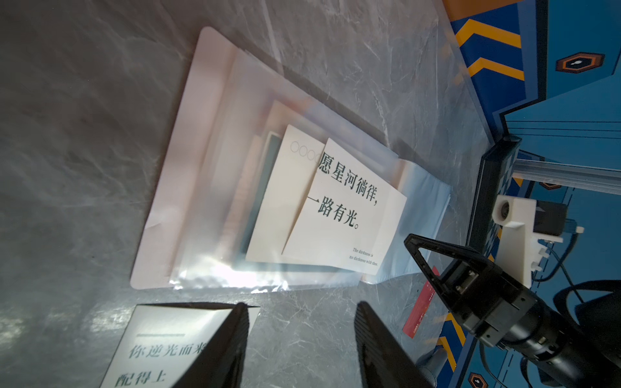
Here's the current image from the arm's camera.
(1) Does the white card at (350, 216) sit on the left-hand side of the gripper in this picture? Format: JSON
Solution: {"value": false}
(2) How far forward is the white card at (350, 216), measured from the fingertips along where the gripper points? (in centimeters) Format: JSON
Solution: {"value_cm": 11.2}
